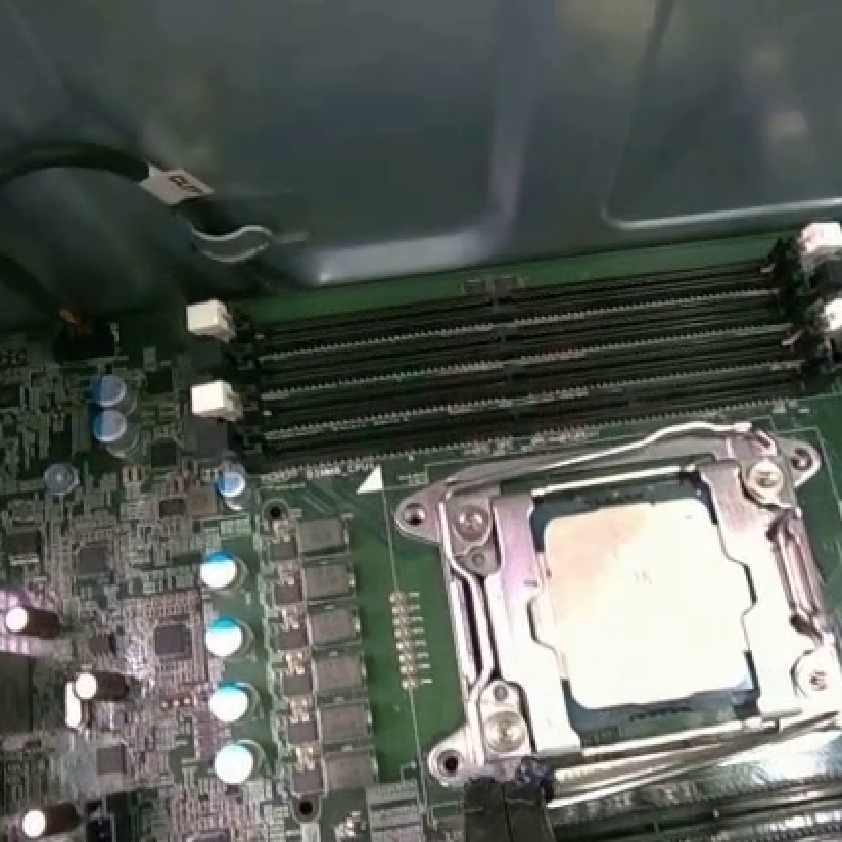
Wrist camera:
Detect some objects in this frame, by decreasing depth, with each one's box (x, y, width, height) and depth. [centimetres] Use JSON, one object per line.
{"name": "black RAM slot", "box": [255, 264, 515, 88], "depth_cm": 20.2}
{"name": "black RAM slot", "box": [262, 333, 521, 92], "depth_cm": 20.1}
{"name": "black RAM slot", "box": [243, 366, 562, 104], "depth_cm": 19.6}
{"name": "cylindrical capacitor", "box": [90, 374, 47, 41], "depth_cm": 19.1}
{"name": "cylindrical capacitor", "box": [92, 409, 49, 49], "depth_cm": 18.9}
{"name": "cylindrical capacitor", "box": [215, 460, 36, 51], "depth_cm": 18.6}
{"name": "cylindrical capacitor", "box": [198, 552, 47, 39], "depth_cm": 18.0}
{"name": "cylindrical capacitor", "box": [204, 617, 45, 41], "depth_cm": 17.6}
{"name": "cylindrical capacitor", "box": [2, 605, 59, 33], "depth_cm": 17.3}
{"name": "cylindrical capacitor", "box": [208, 683, 50, 40], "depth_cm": 17.3}
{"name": "cylindrical capacitor", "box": [72, 670, 61, 33], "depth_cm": 17.0}
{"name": "cylindrical capacitor", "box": [213, 740, 51, 45], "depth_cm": 17.0}
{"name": "cylindrical capacitor", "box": [20, 803, 62, 37], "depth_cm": 16.6}

